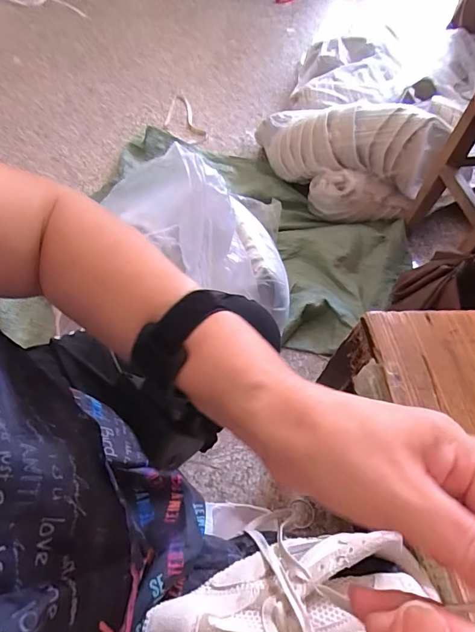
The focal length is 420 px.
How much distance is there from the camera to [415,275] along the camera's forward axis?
34.43 inches

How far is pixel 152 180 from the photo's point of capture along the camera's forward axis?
77.0 cm

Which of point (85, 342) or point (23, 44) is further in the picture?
point (23, 44)

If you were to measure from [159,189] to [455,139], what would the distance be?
61.4 centimetres

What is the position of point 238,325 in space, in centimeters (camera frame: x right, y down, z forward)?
(0.1, 0.6, 23.7)

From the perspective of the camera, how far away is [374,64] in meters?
1.30

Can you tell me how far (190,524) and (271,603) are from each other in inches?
3.31

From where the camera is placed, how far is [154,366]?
0.24 meters

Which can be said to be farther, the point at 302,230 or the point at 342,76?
the point at 342,76

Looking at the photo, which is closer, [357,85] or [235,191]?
[235,191]

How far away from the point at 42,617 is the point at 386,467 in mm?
173

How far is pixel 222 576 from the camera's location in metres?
0.33

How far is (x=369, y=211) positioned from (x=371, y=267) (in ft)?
0.49

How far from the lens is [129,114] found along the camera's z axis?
1241mm

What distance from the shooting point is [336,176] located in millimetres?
985

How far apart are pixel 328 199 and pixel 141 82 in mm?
729

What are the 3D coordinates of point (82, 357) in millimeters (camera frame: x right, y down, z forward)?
(-166, 45, 450)

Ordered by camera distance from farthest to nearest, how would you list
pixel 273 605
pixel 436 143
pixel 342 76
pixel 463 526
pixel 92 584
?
1. pixel 342 76
2. pixel 436 143
3. pixel 273 605
4. pixel 92 584
5. pixel 463 526

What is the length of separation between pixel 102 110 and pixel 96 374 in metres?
1.07

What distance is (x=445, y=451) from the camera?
0.18m

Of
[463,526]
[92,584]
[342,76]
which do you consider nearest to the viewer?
[463,526]

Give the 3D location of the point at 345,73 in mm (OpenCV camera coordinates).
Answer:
(317, -711, 1230)

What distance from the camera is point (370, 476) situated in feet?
0.57
